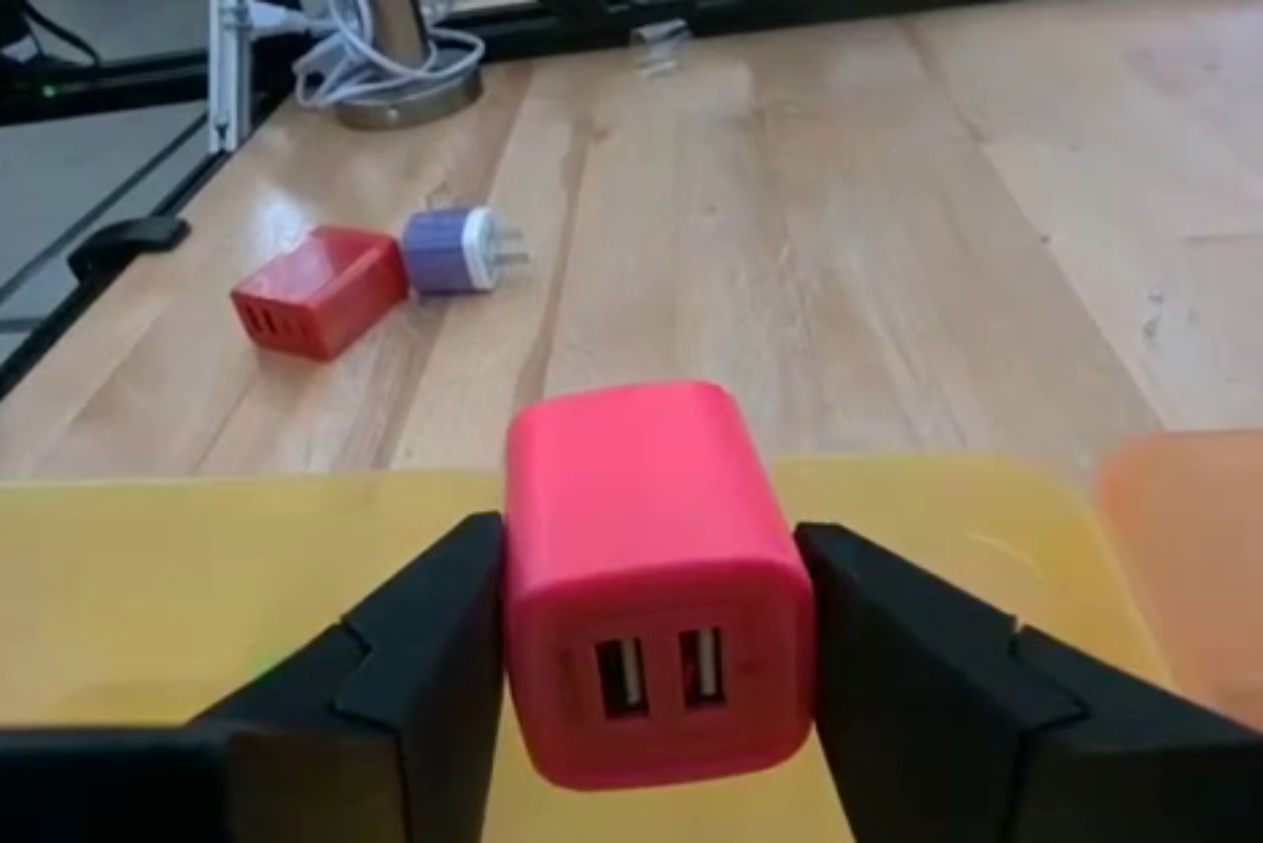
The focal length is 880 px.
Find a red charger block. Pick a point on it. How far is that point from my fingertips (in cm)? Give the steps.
Where the fingertips would meet: pixel (648, 551), depth ≈ 10.9 cm
Red charger block: pixel (655, 580), depth ≈ 8.3 cm
Forward = object depth - fingertip depth = 8.3 - 10.9 = -2.6 cm
Right of the fingertips ≈ -0.2 cm
Down from the fingertips ≈ -0.2 cm
Distance = sqrt(forward^2 + right^2 + down^2) = sqrt((-2.6)^2 + (-0.2)^2 + (-0.2)^2) = 2.6 cm
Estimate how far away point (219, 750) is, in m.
0.036
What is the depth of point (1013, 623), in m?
0.075
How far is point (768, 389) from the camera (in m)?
0.288
